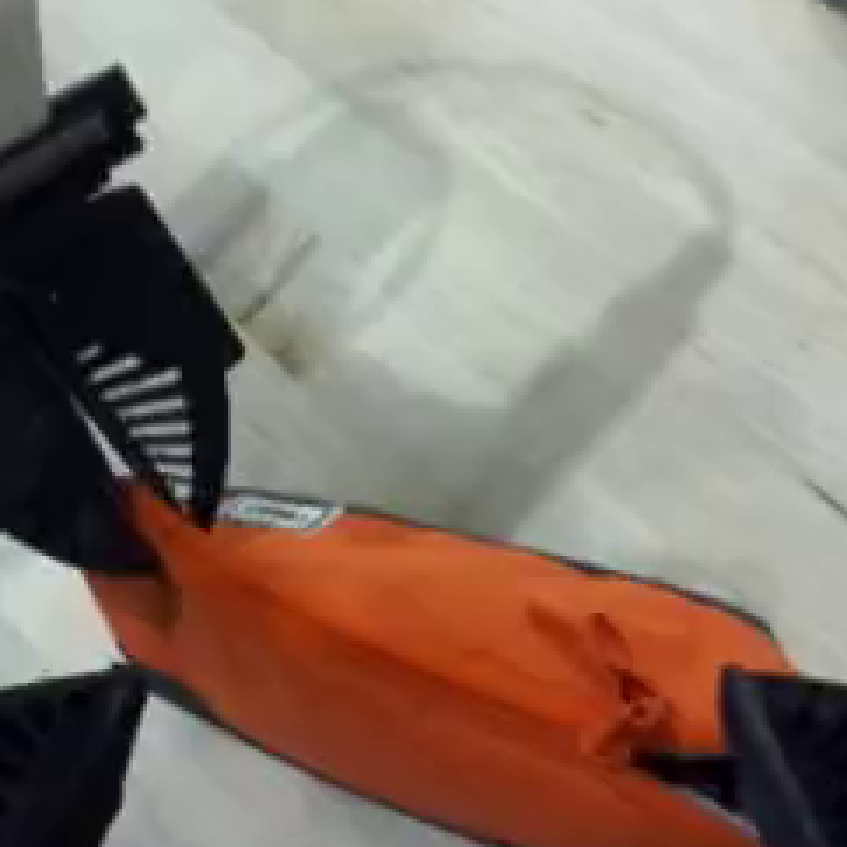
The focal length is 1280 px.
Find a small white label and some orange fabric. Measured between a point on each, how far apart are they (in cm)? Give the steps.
Small white label: pixel (253, 509), depth ≈ 40.3 cm
Orange fabric: pixel (463, 673), depth ≈ 32.7 cm
Gap across the image ≈ 7.9 cm
Depth gap = 40.3 - 32.7 = 7.6 cm
Straight-line distance = √(gap across the image² + depth gap²) = √(7.9² + 7.6²) = 11.0 cm
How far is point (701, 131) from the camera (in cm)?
45.7
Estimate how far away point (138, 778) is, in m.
0.44
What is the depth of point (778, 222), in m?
0.44
